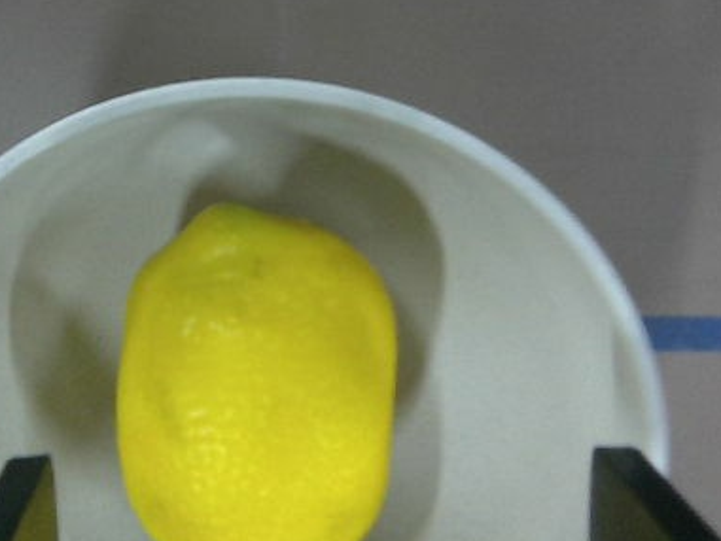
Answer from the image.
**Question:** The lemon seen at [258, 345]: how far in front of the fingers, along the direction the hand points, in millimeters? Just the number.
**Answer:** 13

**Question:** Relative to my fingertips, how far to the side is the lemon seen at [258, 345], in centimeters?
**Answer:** left 1.1

